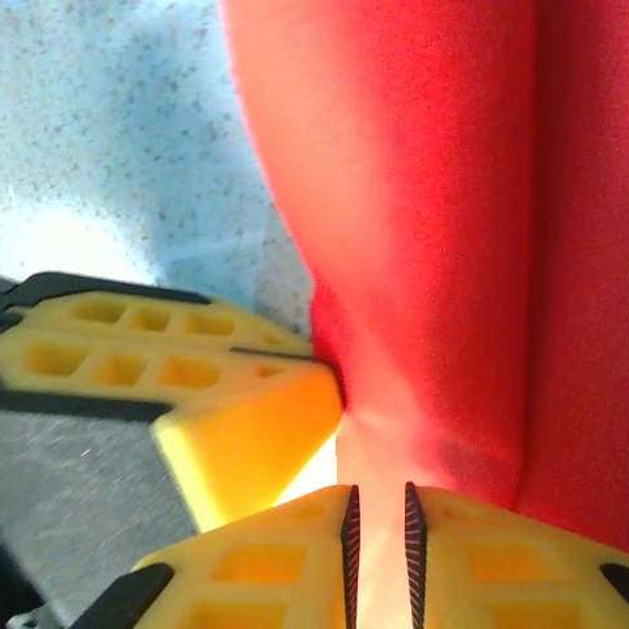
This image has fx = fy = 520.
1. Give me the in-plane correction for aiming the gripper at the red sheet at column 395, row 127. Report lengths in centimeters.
right: 0.2 centimetres; up: 6.4 centimetres
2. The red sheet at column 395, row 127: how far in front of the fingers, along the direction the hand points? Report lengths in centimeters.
1.9 centimetres
